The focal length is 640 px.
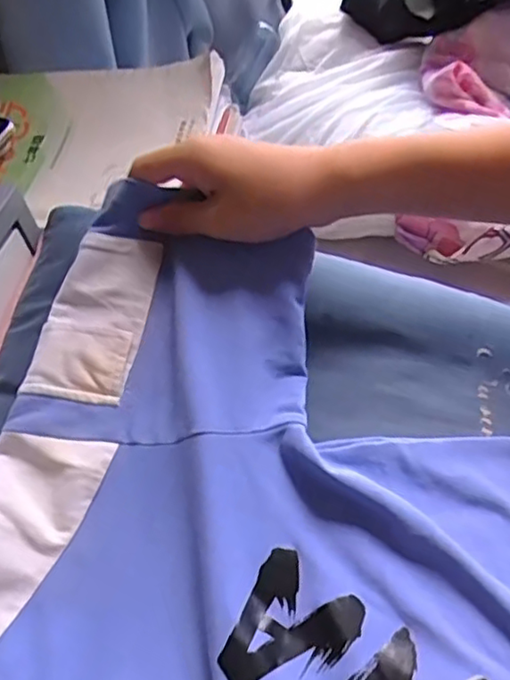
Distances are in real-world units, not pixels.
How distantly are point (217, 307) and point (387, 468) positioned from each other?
142 millimetres

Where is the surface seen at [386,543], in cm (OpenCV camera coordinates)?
(7.1, 11.0, 33.7)

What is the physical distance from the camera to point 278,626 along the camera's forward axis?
0.317 metres

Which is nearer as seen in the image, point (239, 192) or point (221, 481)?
point (221, 481)

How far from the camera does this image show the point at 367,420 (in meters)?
0.386

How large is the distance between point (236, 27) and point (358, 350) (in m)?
0.638

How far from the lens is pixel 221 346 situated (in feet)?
1.273

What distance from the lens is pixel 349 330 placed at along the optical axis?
16.75 inches

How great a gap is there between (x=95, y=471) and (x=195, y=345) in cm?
9.8

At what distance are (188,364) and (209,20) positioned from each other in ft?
2.064

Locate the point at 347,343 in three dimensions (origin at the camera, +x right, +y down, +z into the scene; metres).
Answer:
(0.060, 0.003, 0.418)

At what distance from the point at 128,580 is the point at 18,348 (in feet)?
0.612

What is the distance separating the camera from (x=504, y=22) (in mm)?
748

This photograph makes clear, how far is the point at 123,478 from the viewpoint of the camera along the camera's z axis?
1.231 feet

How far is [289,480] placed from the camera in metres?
0.353

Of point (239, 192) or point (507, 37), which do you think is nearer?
point (239, 192)

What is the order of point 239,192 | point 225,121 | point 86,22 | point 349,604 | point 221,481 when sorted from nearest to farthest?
point 349,604, point 221,481, point 239,192, point 225,121, point 86,22

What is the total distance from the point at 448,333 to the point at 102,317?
0.231m

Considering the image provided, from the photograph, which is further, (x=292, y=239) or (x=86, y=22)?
(x=86, y=22)

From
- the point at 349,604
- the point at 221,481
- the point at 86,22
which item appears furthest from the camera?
the point at 86,22

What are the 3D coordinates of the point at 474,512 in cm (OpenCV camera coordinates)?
(12.3, 9.6, 34.9)

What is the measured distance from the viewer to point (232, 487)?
351mm

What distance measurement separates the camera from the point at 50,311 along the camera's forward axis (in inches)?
16.95
